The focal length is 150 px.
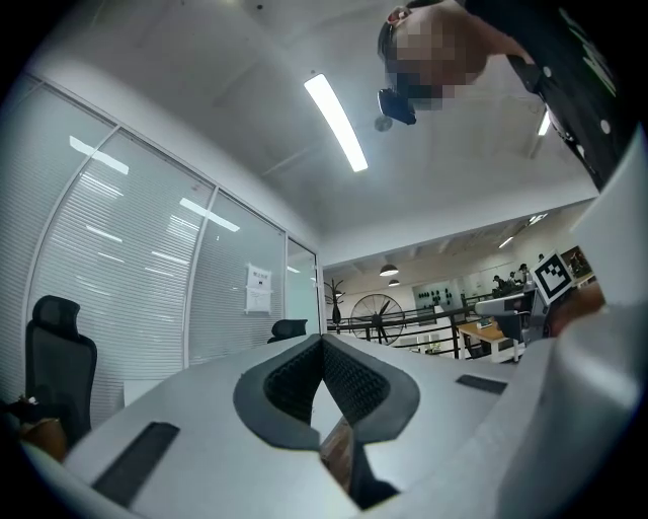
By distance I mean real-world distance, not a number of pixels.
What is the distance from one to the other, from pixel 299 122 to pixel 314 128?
0.227 m

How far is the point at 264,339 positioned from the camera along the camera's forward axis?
1.364m

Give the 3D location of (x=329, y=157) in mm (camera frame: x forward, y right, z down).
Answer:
(2164, 156, -1613)

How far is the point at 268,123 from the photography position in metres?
1.617

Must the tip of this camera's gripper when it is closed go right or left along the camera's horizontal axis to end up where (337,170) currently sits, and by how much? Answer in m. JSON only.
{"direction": "right", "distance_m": 0.302}

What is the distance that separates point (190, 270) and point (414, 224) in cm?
300.6

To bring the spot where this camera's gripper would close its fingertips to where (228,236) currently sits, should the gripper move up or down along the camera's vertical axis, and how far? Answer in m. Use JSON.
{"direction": "up", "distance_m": 0.260}

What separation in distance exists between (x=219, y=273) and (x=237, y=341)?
1.944 feet

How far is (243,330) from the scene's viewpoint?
1.189 metres

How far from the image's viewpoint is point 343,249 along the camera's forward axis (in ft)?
9.142

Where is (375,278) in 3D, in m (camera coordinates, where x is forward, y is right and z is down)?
(5.658, 2.132, 0.743)

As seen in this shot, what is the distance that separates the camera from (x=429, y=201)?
2.323m

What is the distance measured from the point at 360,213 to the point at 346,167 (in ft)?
2.979

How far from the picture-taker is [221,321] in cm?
103.9

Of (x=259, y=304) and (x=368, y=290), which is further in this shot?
(x=368, y=290)

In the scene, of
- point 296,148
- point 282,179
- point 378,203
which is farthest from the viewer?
point 378,203

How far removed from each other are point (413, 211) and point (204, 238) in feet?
9.905

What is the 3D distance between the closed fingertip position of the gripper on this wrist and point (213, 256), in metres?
1.341

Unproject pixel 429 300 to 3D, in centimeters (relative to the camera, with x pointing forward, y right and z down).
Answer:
(565.1, 475.5, 179.9)

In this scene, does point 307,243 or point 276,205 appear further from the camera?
point 307,243

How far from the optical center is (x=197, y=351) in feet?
2.641

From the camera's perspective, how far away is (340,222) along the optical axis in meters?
3.016

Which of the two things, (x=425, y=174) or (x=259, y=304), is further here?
(x=425, y=174)

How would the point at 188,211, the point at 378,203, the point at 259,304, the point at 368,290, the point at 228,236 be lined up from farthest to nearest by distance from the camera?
the point at 368,290 → the point at 378,203 → the point at 259,304 → the point at 228,236 → the point at 188,211

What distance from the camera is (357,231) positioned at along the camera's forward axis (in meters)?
2.786

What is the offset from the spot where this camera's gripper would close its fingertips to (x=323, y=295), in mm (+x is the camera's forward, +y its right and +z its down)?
(2465, 56, 574)

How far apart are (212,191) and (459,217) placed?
3.448m
